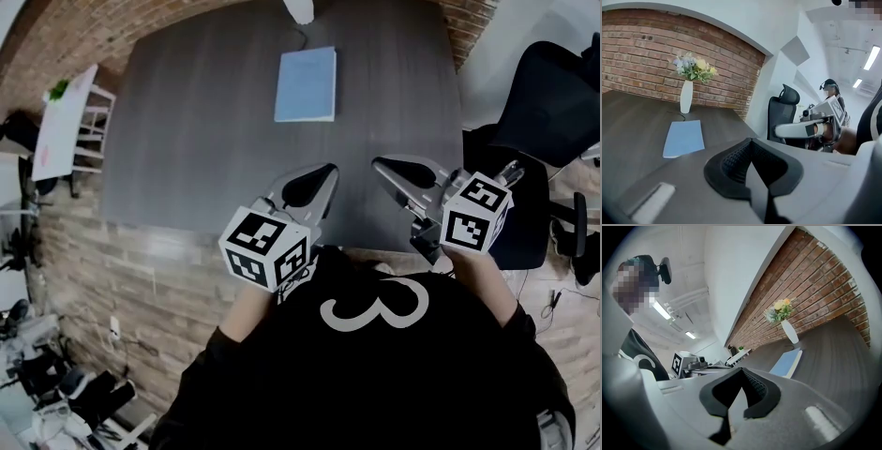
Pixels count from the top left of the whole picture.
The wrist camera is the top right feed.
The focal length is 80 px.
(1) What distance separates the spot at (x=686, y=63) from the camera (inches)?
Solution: 13.3
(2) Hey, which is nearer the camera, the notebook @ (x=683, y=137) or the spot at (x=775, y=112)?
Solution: notebook @ (x=683, y=137)
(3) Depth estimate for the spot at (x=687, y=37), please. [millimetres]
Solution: 395
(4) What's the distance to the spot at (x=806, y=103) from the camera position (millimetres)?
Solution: 1879
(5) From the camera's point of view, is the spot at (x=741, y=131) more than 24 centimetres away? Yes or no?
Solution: Yes
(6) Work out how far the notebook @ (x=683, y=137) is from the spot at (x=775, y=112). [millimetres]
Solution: 632
